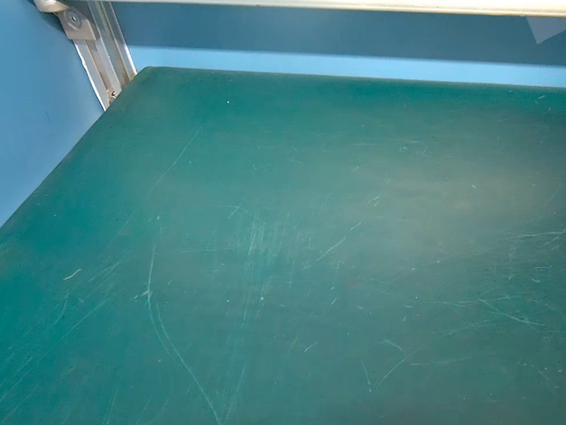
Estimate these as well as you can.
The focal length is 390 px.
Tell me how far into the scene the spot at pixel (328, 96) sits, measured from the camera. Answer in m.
Close to 0.345 metres.
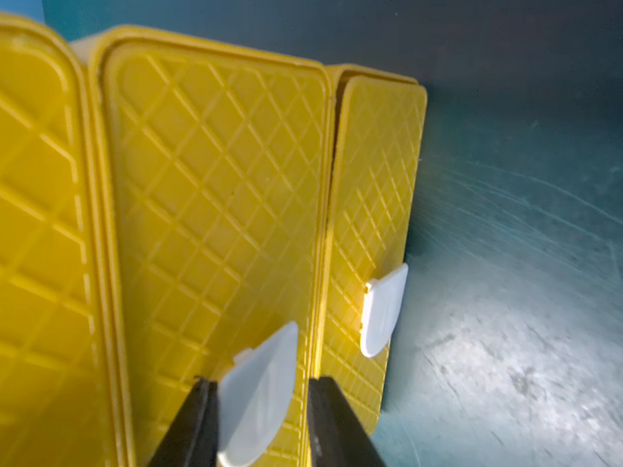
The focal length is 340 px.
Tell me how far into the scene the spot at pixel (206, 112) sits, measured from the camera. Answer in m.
Close to 0.076 metres.
